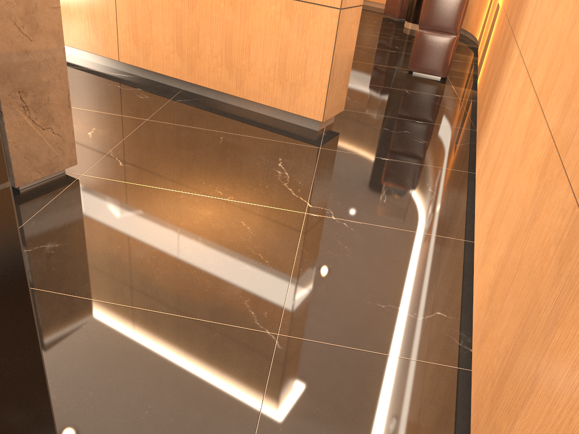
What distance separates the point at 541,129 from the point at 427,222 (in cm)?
123

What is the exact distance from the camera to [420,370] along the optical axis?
6.32 ft

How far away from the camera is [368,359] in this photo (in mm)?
1947

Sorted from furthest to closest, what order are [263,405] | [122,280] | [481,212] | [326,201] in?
[326,201], [481,212], [122,280], [263,405]

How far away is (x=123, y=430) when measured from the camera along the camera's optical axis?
1563 mm

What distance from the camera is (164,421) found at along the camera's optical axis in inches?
63.2

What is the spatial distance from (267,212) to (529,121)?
1402 mm

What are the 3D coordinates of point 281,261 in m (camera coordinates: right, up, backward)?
(-0.04, -0.22, -2.43)

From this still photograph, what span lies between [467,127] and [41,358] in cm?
419

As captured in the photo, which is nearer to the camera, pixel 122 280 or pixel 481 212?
pixel 122 280

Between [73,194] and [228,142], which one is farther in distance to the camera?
[228,142]

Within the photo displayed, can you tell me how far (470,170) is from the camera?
3686mm

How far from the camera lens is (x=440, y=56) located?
5.84 metres

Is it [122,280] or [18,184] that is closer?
[122,280]

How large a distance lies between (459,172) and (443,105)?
1.66m

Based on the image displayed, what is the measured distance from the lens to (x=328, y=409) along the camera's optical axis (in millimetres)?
1721

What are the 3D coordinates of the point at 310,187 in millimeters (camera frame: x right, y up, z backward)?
(130, 187, -3152)

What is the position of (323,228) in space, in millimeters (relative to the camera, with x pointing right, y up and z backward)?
(187, -63, -2743)

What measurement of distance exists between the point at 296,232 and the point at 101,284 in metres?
1.02

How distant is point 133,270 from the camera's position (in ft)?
7.36

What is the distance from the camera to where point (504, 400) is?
1.32m

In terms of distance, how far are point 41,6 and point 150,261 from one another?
134cm

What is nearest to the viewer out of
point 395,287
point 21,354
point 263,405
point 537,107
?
point 21,354
